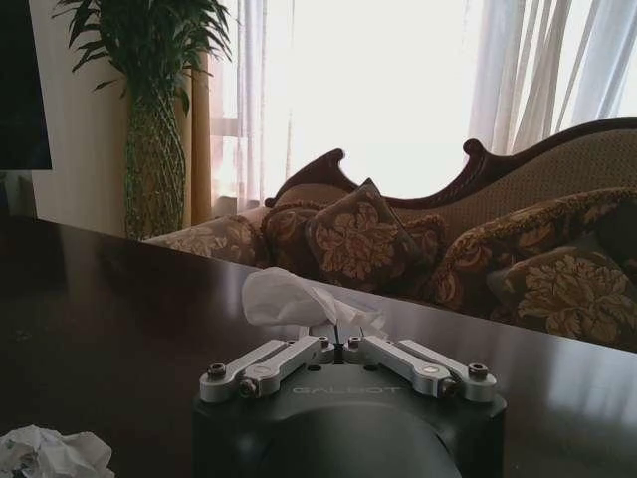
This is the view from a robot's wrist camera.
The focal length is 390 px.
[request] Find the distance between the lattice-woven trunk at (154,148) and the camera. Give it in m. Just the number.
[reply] 1.933
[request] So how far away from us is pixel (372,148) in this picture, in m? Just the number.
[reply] 2.226
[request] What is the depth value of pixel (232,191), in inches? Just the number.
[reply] 106.9
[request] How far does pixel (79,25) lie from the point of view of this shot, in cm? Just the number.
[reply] 173.1
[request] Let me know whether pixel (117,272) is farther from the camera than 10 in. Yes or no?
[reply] yes
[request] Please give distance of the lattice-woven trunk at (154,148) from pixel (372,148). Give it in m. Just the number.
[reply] 1.170
